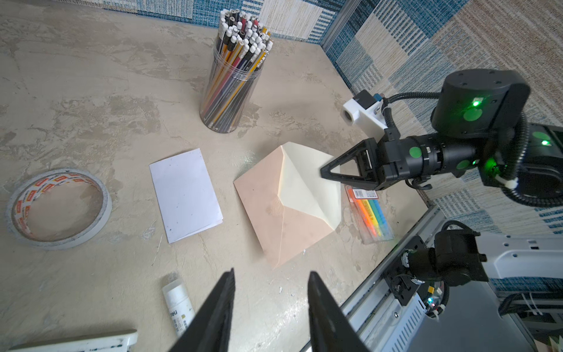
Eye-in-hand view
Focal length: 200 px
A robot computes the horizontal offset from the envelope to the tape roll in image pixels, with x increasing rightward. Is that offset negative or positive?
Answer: Negative.
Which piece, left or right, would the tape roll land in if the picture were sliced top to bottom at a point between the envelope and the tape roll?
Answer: Left.
